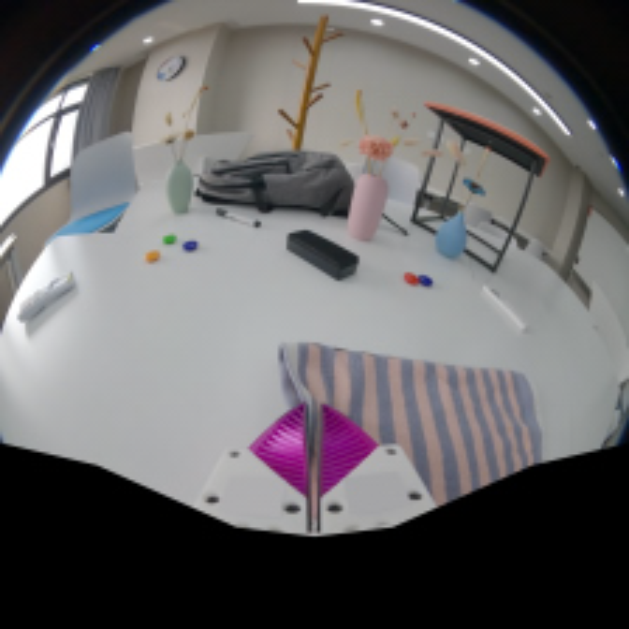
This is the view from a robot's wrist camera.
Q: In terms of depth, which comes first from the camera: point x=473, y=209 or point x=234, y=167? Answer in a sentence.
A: Point x=234, y=167 is nearer the lens.
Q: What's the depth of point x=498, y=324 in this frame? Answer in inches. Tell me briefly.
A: Roughly 15.0 inches.
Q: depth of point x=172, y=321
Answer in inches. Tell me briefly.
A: Roughly 10.2 inches.
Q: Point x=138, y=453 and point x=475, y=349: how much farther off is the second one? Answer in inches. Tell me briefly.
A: Estimated 6.8 inches.
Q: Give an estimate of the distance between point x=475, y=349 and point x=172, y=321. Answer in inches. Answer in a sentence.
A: That's roughly 16.4 inches.
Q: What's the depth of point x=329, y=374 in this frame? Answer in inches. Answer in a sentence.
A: Point x=329, y=374 sits about 9.1 inches away.
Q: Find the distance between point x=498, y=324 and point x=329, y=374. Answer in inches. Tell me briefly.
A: Best guess: 14.8 inches.
